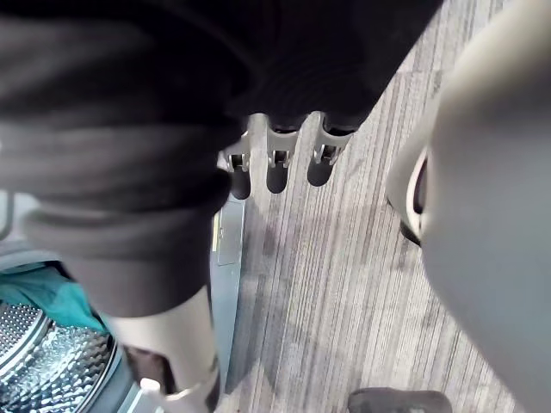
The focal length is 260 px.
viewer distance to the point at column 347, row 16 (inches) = 2.1
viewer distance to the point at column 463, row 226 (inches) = 4.7
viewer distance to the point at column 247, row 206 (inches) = 24.9
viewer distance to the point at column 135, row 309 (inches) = 2.1
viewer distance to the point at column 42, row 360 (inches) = 18.2
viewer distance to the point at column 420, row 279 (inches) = 20.6
